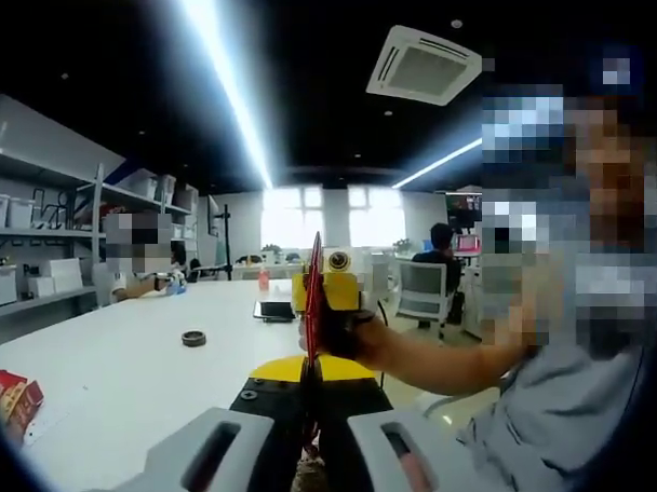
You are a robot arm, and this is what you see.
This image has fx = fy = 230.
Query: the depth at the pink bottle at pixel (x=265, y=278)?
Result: 143.2 cm.
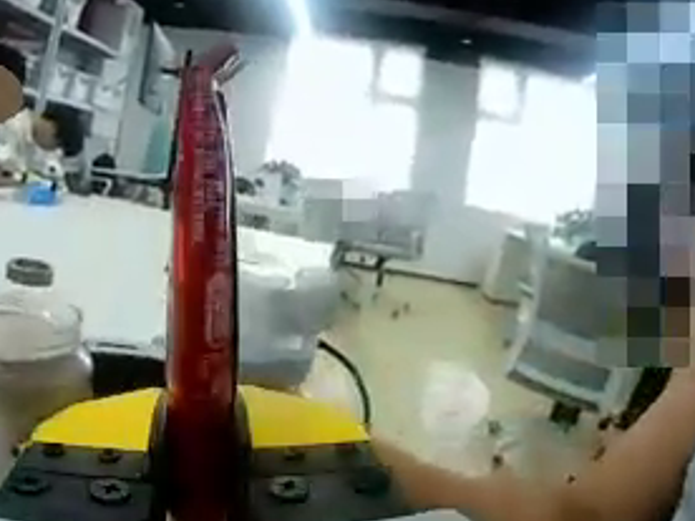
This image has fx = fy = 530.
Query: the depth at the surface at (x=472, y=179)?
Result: 509.8 cm.
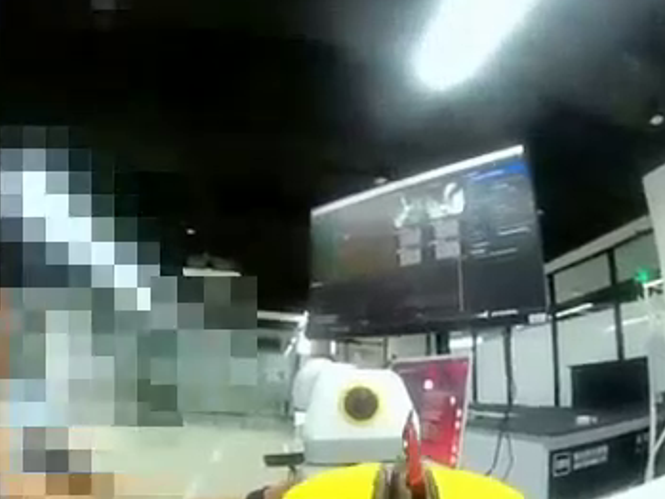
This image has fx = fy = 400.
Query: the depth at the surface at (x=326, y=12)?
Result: 182.0 cm.
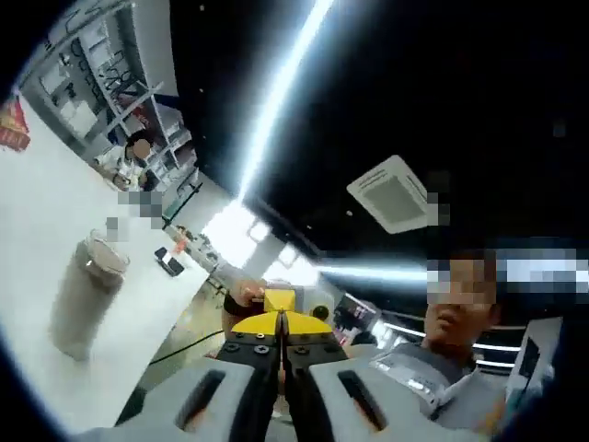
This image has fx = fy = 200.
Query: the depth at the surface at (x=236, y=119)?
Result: 272.6 cm.
